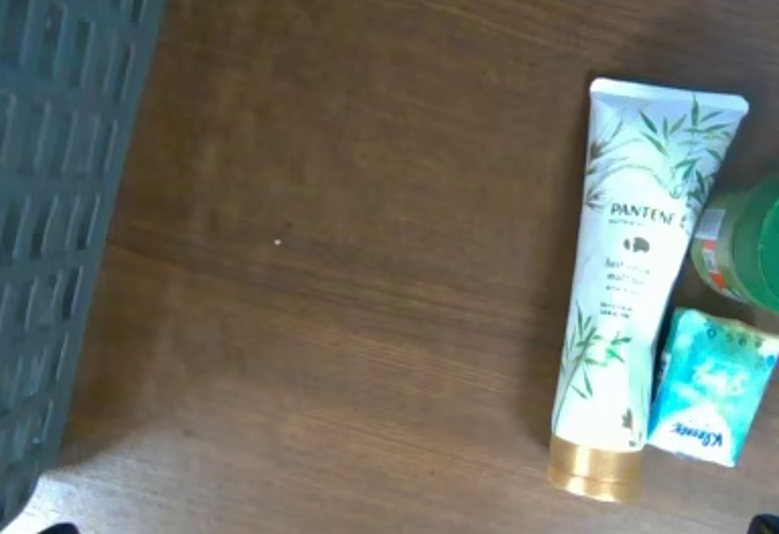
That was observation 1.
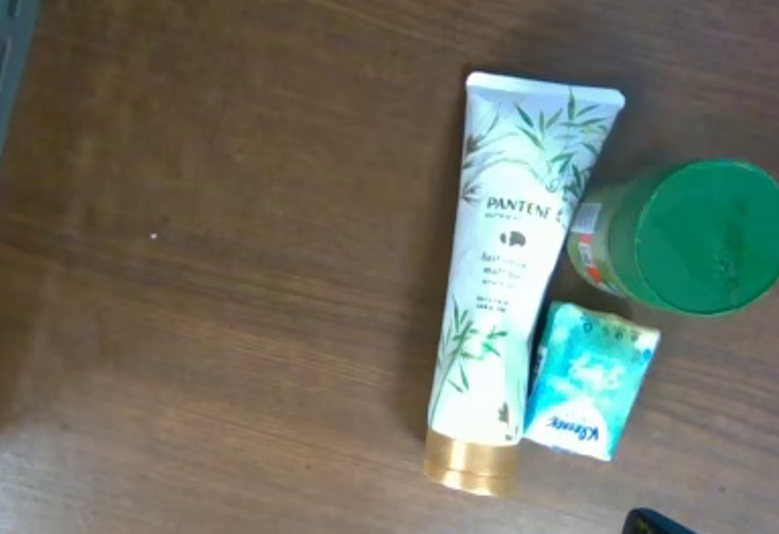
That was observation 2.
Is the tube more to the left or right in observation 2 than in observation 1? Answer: left
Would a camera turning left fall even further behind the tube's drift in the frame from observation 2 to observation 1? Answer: yes
